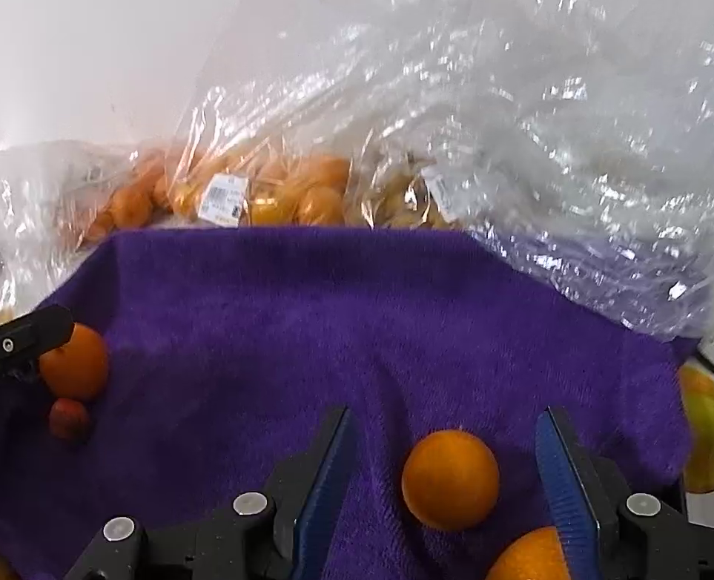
- Q: distance between the surface at [520, 382] and the surface at [58, 202]?
A) 20 cm
B) 39 cm
C) 10 cm
D) 76 cm
- B
- Say how much deeper the surface at [58, 202] sits than the surface at [538, 571].
A) 48 cm
B) 12 cm
C) 97 cm
D) 24 cm
- D
- please estimate depth for the surface at [564, 448]
A) 20 cm
B) 9 cm
C) 6 cm
D) 13 cm
- B
